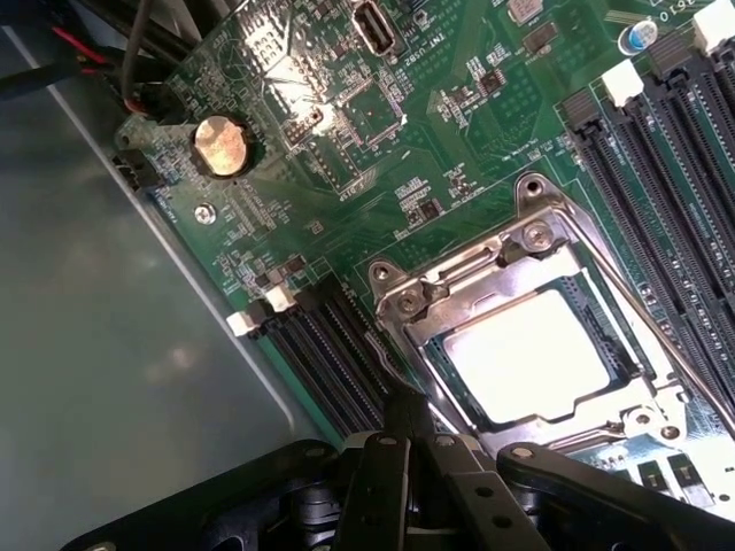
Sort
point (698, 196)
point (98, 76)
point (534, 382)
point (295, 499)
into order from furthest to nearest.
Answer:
1. point (98, 76)
2. point (534, 382)
3. point (698, 196)
4. point (295, 499)

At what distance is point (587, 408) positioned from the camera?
0.146 meters

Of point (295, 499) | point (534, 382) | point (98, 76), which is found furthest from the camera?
point (98, 76)

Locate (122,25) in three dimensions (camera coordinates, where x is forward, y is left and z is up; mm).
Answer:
(154, 84, 88)

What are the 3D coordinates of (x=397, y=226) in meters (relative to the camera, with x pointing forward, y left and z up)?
(0.150, -0.010, 0.018)

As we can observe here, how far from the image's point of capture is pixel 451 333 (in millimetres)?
150

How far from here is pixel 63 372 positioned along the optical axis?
0.120 meters

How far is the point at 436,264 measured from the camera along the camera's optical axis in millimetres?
148

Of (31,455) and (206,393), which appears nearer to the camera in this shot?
(31,455)

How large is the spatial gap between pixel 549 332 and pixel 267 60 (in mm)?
123

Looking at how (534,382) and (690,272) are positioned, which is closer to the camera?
(690,272)

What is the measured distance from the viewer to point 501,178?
0.445ft

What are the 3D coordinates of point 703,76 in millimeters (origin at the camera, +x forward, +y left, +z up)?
(108, -81, 49)

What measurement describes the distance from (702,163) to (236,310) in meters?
0.160

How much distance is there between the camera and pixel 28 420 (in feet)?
0.357

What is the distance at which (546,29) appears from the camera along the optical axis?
119 millimetres

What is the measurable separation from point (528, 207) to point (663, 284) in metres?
0.044

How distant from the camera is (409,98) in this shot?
135 mm

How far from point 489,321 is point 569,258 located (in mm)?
31

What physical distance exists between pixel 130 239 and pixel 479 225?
0.120 meters

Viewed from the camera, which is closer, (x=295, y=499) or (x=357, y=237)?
(x=295, y=499)

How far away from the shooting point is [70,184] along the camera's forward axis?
0.149 meters

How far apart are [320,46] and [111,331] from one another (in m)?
0.108
